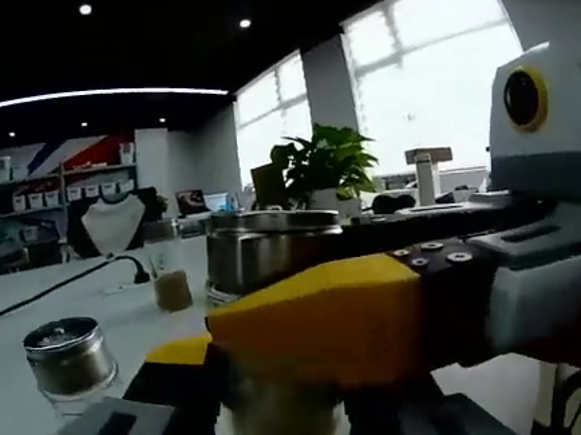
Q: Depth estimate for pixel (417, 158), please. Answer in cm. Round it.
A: 99 cm.
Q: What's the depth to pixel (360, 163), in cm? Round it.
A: 94 cm.
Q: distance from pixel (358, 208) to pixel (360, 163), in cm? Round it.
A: 16 cm.
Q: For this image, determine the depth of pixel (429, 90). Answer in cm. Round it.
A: 202 cm.
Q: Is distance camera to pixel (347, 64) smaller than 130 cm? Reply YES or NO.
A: NO.
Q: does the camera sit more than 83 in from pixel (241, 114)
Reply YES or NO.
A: YES.
